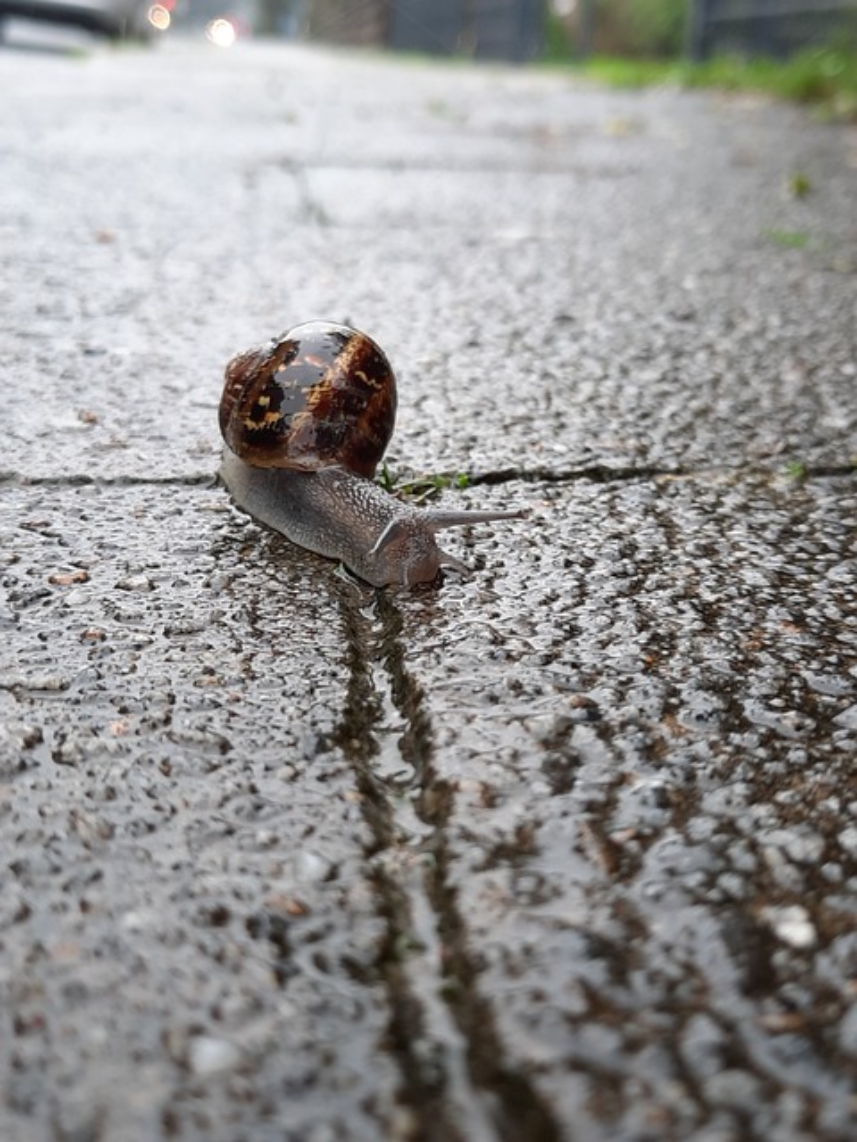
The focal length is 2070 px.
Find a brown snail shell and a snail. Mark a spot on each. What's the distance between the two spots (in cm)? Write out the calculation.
Brown snail shell: at (311, 400), depth ~ 33.5 cm
Snail: at (327, 454), depth ~ 33.5 cm
Difference in the image plane ~ 0.9 cm
Depth difference = 33.5 - 33.5 = 0.0 cm
Distance = sqrt(difference in the image plane**2 + depth difference**2) = sqrt(0.9**2 + 0.0**2) = 0.9 cm
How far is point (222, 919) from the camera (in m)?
0.24
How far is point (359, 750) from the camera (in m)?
0.27
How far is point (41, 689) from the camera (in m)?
0.28
